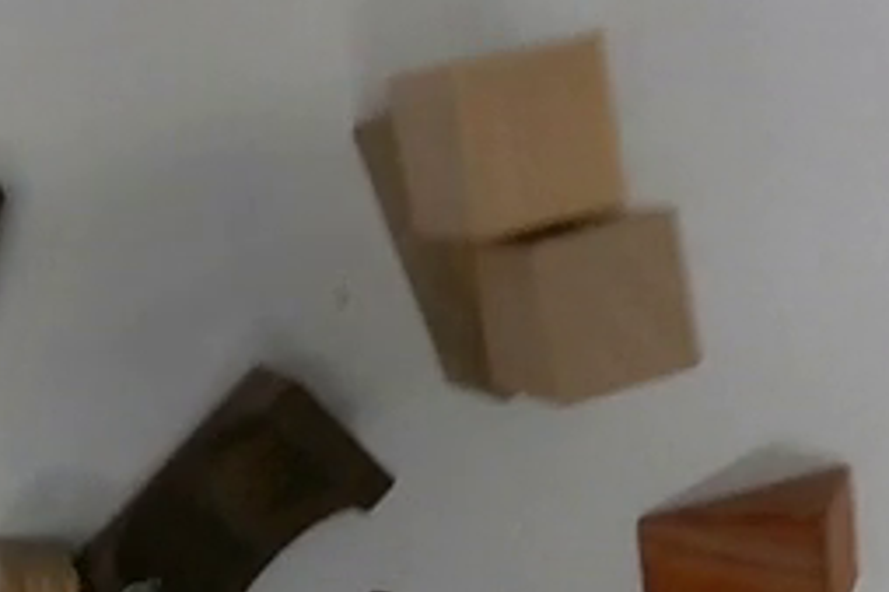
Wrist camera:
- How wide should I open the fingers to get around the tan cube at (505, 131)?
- I'd say 1.6 inches.
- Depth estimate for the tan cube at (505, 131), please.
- Around 9.1 inches.
